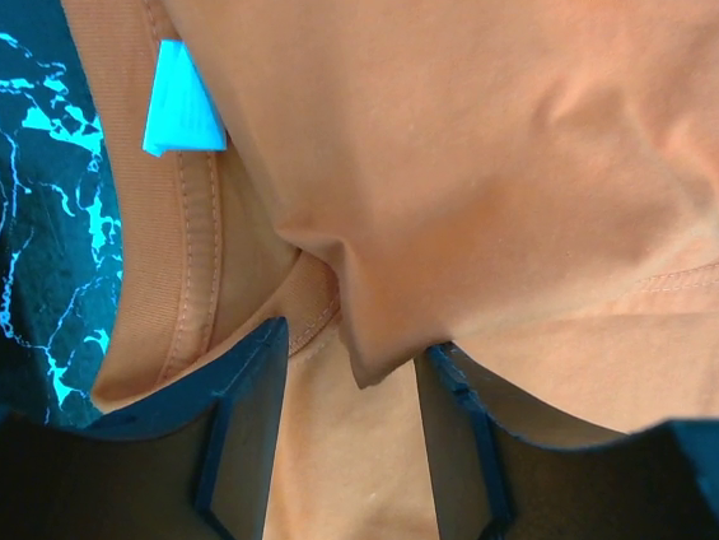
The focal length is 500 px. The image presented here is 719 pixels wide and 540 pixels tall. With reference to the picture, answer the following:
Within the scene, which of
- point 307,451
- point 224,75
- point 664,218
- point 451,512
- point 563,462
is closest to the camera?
point 563,462

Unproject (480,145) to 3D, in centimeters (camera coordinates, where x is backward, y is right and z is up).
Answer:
(-14.2, 3.4, 3.5)

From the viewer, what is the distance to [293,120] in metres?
0.132

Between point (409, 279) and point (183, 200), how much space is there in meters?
0.067

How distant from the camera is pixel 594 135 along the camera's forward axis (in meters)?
0.146

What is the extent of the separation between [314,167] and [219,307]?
0.051 m

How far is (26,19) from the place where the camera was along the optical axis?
122 mm

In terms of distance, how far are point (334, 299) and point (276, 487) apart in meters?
0.071

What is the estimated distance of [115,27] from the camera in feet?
0.406

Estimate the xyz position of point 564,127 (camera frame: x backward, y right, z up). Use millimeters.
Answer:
(-144, 60, 41)

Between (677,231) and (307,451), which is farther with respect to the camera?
(307,451)

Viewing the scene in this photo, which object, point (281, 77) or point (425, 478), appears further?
point (425, 478)

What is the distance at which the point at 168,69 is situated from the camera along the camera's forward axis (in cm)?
11.7

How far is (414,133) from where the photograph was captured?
0.451 feet

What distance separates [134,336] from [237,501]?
7.6 cm

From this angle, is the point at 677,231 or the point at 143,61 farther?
the point at 677,231

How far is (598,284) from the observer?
0.481ft

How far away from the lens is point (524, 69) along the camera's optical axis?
0.453ft

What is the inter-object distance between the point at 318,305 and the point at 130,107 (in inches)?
2.93

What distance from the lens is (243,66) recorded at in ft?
0.410

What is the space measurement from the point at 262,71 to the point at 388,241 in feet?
0.184

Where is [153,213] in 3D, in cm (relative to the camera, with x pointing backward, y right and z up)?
(-13.9, -5.8, 1.6)

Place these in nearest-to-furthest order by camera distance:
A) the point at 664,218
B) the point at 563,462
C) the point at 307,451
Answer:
the point at 563,462
the point at 664,218
the point at 307,451
